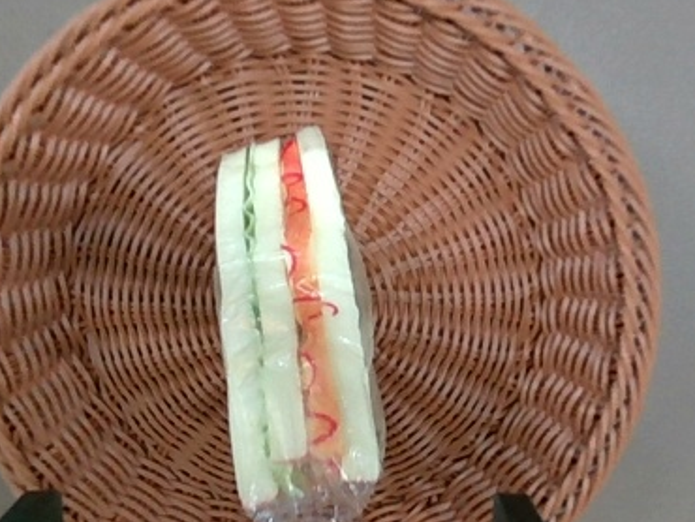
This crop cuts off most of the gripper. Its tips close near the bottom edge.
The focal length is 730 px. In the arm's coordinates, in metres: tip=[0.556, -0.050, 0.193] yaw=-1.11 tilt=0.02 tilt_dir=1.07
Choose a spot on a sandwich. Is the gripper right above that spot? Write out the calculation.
Sandwich: pixel (293, 337)
Where the gripper would land: (302, 396)
Offset right in the image: about -0.004 m
Offset up in the image: about 0.017 m
Image right, in the arm's axes = (cos(yaw), sin(yaw)) = (cos(-1.11), sin(-1.11)) = (0.445, -0.896)
Image up, in the arm's axes = (-sin(yaw), cos(yaw)) = (0.896, 0.445)
Move = offset right * image right + offset up * image up = -0.004 * (0.445, -0.896) + 0.017 * (0.896, 0.445) = (0.013, 0.011) m
New position = tip + move = (0.556, -0.050) + (0.013, 0.011) = (0.569, -0.039) m
Length of the move = sqrt(0.013^2 + 0.011^2) = 0.017 m
Lined up (within 0.02 m)? 0.017 < 0.02, so yes
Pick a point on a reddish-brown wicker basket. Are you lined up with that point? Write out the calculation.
Reddish-brown wicker basket: pixel (87, 109)
Where the gripper would land: (302, 396)
Offset right in the image: about -0.093 m
Offset up in the image: about 0.099 m
Image right, in the arm's axes = (cos(yaw), sin(yaw)) = (cos(-1.11), sin(-1.11)) = (0.445, -0.896)
Image up, in the arm's axes = (-sin(yaw), cos(yaw)) = (0.896, 0.445)
Move = offset right * image right + offset up * image up = -0.093 * (0.445, -0.896) + 0.099 * (0.896, 0.445) = (0.047, 0.127) m
New position = tip + move = (0.556, -0.050) + (0.047, 0.127) = (0.603, 0.077) m
Length of the move = sqrt(0.047^2 + 0.127^2) = 0.135 m
Lined up (within 0.02 m)? 0.135 >= 0.02, so no
